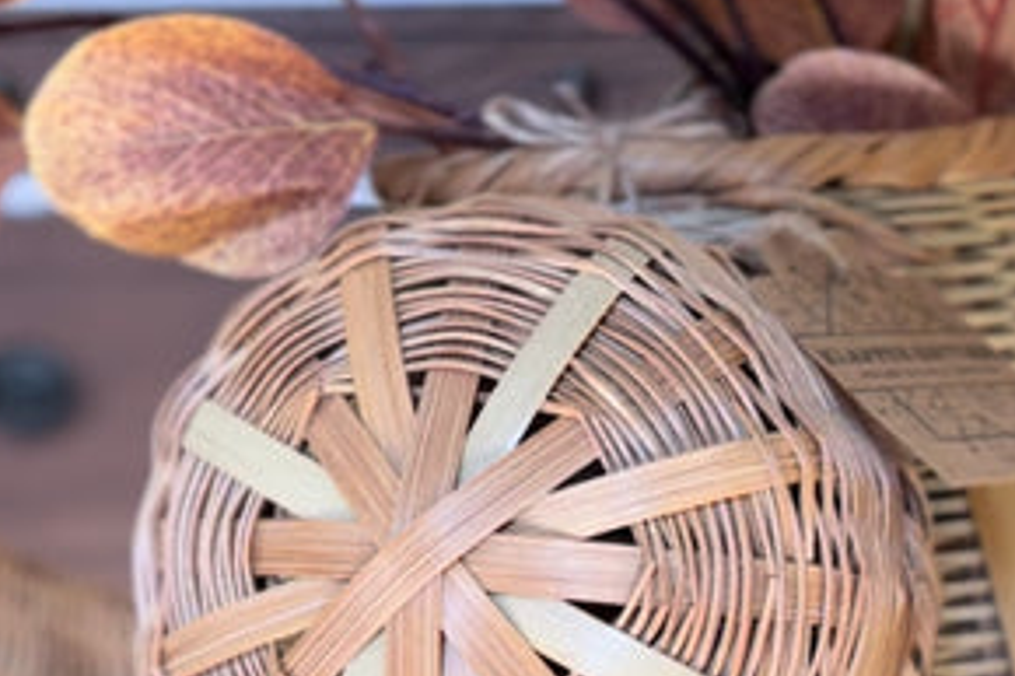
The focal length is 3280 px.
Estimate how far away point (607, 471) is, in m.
0.546
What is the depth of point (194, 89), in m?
0.589
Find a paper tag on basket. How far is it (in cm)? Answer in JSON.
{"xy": [922, 366], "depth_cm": 58.2}
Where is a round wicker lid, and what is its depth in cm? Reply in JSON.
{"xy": [530, 590], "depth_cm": 53.9}
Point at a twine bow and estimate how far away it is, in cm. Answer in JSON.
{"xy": [603, 134], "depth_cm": 61.6}
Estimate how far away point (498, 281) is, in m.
0.561
